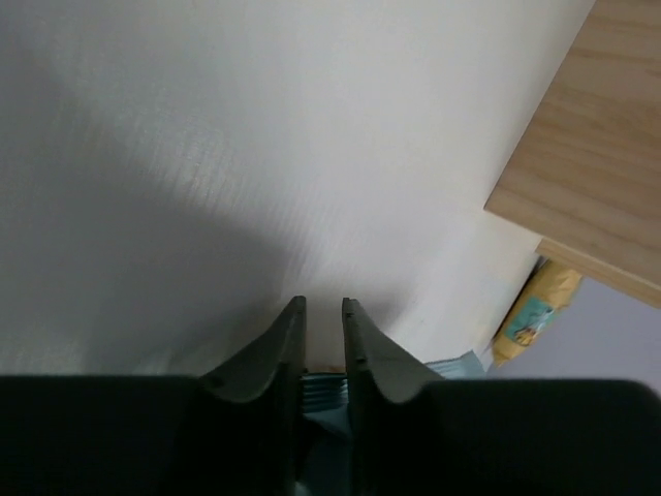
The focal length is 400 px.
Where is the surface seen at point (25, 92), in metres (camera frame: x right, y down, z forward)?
(-0.054, -0.028, 0.070)

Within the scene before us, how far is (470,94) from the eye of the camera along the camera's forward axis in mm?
201

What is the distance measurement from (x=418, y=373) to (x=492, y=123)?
20.8 centimetres

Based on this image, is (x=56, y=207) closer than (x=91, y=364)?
Yes

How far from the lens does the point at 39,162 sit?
0.077 metres

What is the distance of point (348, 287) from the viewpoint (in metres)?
0.200

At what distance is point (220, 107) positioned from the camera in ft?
0.329

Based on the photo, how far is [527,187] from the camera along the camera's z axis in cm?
29.3

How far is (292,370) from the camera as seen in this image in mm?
79

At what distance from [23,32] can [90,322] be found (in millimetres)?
65

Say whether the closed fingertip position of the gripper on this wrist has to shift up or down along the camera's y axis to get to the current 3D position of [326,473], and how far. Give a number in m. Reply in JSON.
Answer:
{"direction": "down", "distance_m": 0.046}

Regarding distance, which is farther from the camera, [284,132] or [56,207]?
[284,132]

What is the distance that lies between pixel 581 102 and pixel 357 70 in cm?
22.6

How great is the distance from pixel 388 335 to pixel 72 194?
9.13 inches

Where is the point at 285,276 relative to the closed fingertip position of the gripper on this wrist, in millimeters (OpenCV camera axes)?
(-16, -10, 7)

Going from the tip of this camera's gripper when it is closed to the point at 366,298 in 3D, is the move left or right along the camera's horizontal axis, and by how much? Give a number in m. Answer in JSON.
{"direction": "right", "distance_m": 0.021}

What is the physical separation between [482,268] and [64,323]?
0.382 m

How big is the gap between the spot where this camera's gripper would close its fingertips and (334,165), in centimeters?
5.1

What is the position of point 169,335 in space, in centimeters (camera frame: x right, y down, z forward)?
(-5.0, 2.6, 12.4)

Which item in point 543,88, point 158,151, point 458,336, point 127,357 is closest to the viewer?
point 158,151

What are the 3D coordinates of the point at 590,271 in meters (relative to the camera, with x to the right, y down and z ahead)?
(0.385, 0.029, 0.595)

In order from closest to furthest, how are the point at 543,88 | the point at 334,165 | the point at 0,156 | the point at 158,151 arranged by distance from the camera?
1. the point at 0,156
2. the point at 158,151
3. the point at 334,165
4. the point at 543,88

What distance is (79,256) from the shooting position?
91 mm

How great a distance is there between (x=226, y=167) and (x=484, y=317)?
1.730 feet

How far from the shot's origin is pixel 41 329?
0.092 m

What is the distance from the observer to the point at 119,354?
11.3 cm

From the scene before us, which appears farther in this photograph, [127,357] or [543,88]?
[543,88]
